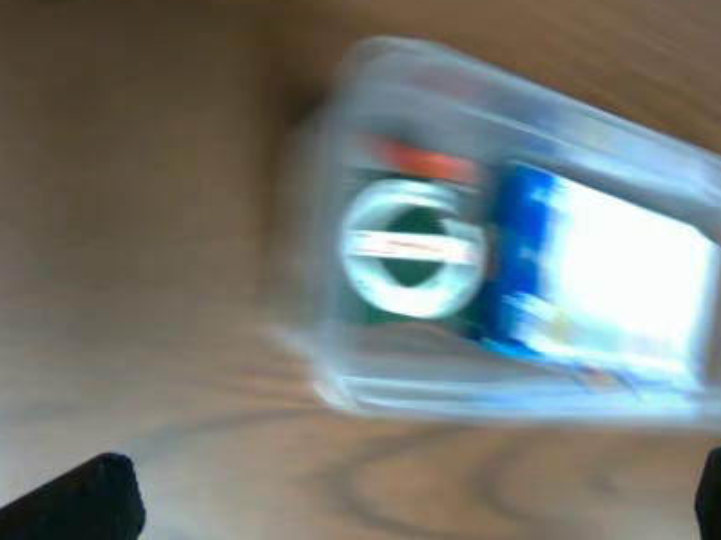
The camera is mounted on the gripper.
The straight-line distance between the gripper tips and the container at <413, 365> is 8.7 in.
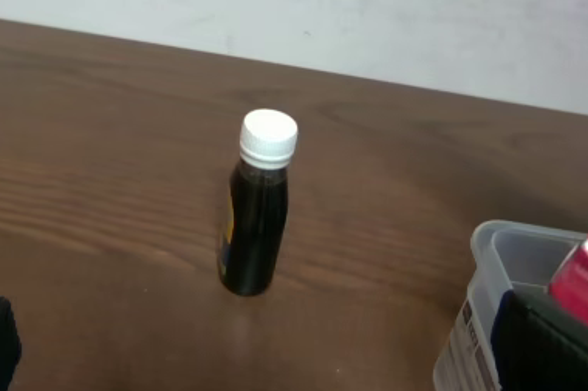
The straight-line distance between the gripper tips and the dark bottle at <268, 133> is 6.7 in.
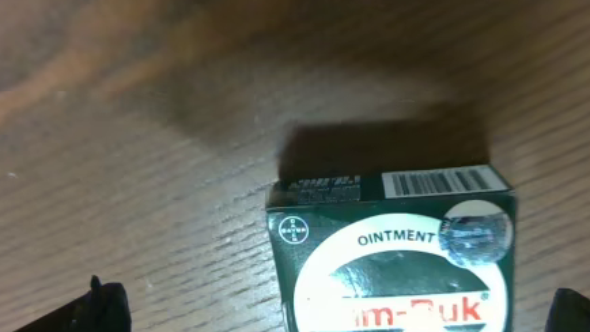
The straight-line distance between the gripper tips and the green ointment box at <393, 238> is 1.0 in.
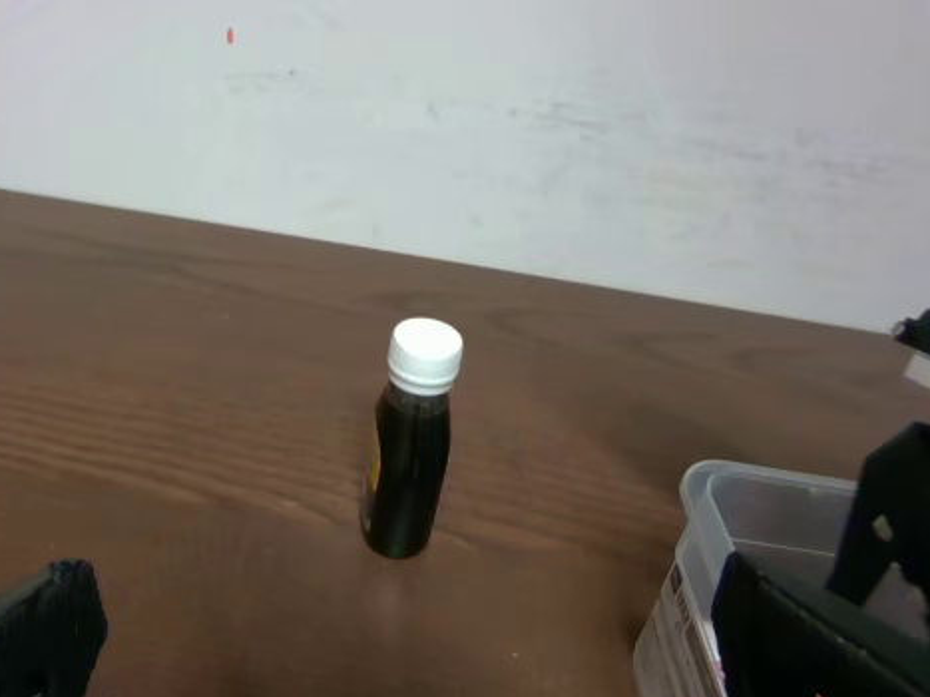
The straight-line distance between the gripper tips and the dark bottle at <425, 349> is 6.7 in.
